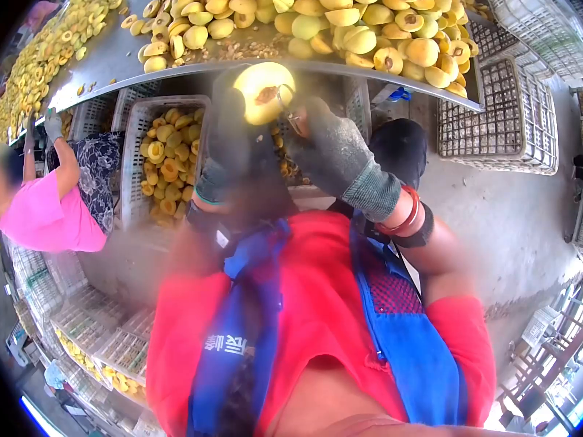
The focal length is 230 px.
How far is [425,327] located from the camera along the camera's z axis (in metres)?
0.20

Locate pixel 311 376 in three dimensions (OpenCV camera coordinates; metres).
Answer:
(0.015, 0.137, 0.158)

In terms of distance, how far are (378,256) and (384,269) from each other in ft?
0.13

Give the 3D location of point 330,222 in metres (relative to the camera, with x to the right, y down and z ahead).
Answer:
(0.078, 0.009, 0.445)

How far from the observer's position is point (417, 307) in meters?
0.23

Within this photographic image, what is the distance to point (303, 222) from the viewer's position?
17.53 inches

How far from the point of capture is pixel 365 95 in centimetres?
56.7

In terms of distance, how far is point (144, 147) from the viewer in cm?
69.9

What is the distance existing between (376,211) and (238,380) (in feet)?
0.69

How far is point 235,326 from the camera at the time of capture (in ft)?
0.68

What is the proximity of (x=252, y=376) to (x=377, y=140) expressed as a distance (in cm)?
49.7

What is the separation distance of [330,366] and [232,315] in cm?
11.5

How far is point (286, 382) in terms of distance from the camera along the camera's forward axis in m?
0.16

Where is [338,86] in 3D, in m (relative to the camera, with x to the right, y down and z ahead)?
(0.189, -0.547, 0.800)

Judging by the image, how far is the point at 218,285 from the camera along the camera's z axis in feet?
0.89

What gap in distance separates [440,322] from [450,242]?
0.91m

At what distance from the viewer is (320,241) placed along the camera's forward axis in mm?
377
